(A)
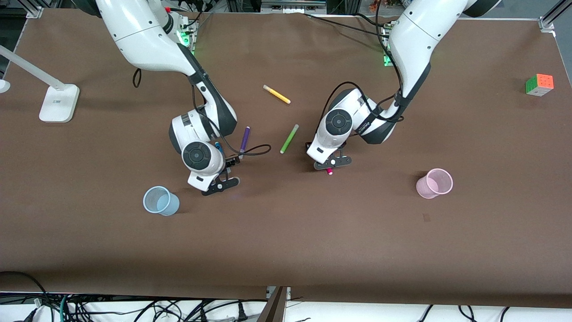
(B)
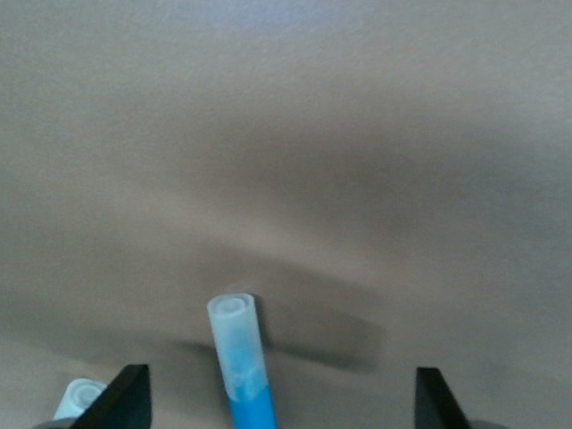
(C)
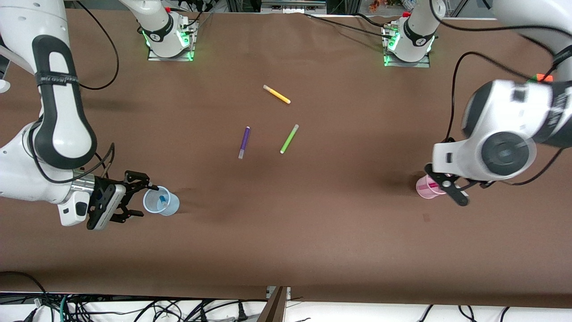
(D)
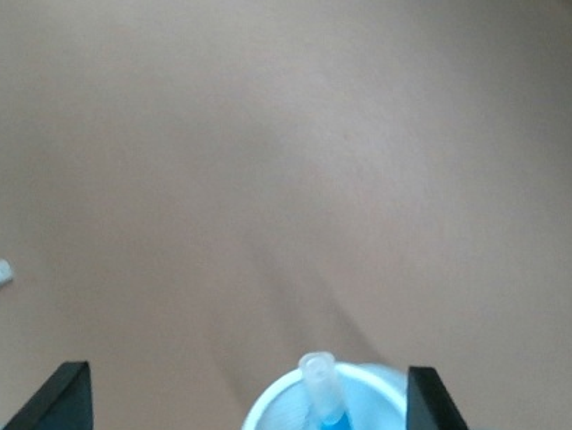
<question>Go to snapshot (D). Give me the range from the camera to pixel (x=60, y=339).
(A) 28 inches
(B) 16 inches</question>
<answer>B</answer>
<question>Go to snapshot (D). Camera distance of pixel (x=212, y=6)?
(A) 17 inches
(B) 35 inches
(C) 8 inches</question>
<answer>A</answer>
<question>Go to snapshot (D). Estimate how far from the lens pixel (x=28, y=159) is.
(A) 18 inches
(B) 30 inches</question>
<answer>A</answer>
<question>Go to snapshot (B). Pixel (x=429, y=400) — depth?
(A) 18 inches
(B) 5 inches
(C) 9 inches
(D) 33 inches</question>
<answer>B</answer>
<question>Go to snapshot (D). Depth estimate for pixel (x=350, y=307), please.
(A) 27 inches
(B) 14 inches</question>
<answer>B</answer>
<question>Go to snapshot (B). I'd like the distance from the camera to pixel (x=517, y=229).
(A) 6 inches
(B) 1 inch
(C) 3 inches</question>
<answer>A</answer>
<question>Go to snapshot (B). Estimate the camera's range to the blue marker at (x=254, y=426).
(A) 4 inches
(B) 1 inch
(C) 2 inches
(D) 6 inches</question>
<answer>D</answer>
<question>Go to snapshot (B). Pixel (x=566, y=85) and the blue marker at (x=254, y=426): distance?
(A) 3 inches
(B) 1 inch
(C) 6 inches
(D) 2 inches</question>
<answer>C</answer>
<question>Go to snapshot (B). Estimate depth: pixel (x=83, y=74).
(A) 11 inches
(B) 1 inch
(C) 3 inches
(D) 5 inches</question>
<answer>D</answer>
